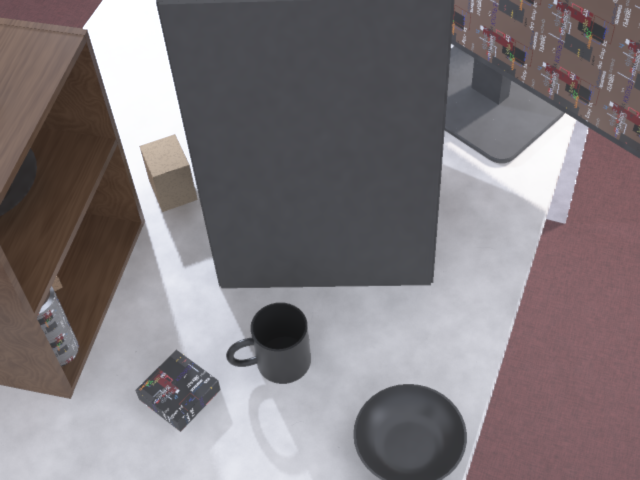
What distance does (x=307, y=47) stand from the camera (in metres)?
1.059

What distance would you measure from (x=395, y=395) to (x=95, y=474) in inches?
15.03

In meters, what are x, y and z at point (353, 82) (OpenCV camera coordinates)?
(0.036, -0.168, 1.098)

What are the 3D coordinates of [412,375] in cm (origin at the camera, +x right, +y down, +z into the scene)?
(11.9, 17.4, 132.6)

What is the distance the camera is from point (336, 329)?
1.372 meters

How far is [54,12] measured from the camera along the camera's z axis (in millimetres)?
2715

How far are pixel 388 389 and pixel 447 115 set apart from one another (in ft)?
1.623

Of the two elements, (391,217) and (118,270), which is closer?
(391,217)

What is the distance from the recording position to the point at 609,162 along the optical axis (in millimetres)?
2323

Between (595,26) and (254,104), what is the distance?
485mm

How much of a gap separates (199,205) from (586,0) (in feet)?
1.995

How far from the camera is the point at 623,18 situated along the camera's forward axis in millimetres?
1279

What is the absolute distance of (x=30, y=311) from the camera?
46.09 inches

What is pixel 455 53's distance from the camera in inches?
65.29

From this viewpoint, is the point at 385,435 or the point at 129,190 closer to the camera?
the point at 385,435

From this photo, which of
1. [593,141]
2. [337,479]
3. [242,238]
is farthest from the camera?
[593,141]

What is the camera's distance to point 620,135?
141.3 centimetres
